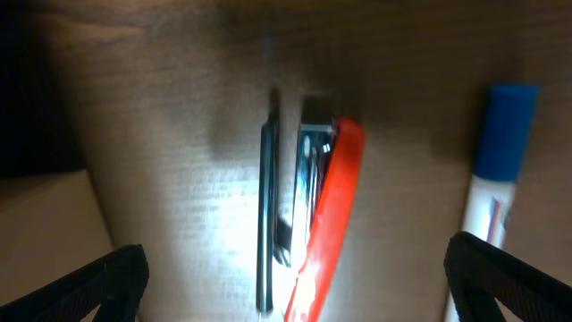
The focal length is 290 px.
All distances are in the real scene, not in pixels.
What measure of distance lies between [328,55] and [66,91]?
0.12m

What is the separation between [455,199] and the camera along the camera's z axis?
13.3 cm

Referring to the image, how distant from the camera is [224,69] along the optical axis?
123 millimetres

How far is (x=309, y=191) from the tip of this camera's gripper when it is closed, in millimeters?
36

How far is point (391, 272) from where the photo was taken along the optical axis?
0.15 m

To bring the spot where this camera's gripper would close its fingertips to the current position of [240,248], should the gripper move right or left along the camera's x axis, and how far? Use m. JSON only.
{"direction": "left", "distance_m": 0.022}

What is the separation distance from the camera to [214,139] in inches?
5.21

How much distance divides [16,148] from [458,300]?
196 mm

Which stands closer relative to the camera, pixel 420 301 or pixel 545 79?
pixel 545 79

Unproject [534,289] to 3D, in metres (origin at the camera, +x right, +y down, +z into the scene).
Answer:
(0.055, 0.028, 0.063)

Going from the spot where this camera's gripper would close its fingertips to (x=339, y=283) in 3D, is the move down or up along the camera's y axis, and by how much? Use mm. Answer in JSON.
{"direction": "down", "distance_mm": 30}

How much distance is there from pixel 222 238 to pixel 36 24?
12.5cm

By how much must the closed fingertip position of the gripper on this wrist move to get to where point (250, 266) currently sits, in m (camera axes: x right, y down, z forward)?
(-0.017, 0.021, 0.057)

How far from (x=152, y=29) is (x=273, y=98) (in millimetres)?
57

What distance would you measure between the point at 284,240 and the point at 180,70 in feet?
0.30

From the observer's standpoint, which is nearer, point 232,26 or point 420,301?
point 232,26

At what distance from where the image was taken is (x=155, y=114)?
0.13 meters

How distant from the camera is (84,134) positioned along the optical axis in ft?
0.45

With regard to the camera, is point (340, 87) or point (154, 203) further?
point (154, 203)

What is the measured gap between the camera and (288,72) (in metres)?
0.12

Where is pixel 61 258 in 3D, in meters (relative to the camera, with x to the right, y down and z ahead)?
(-0.096, 0.042, 0.124)

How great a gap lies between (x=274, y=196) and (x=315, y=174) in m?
0.03

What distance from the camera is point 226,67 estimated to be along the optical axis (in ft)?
0.40

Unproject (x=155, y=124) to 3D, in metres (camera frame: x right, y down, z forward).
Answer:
(-0.058, -0.016, 0.132)

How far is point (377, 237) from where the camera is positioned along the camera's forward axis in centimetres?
14.2
